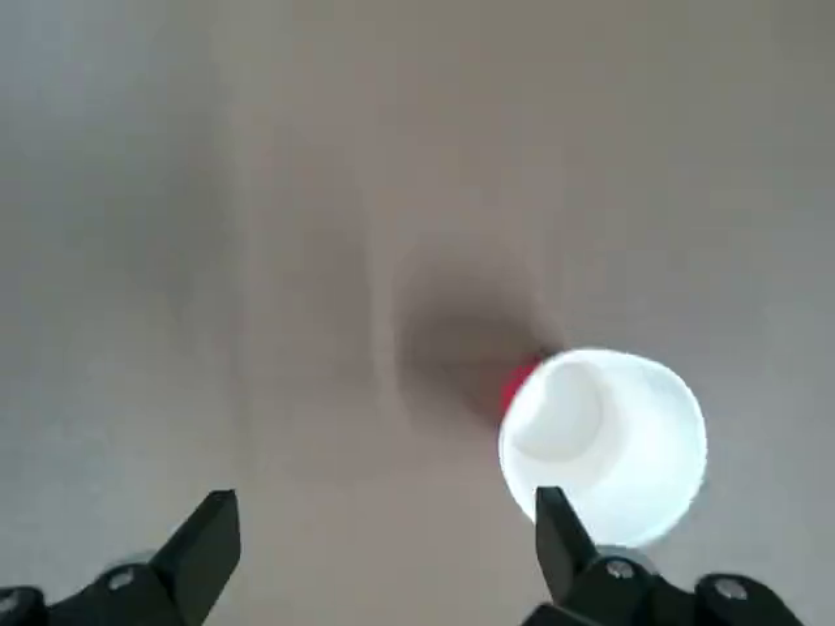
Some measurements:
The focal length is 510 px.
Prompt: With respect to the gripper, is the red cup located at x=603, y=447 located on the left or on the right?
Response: right

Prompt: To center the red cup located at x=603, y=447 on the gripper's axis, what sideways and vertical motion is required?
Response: right by 10.4 cm, down by 2.7 cm

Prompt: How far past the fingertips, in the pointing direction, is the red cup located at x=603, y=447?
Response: approximately 10.5 cm

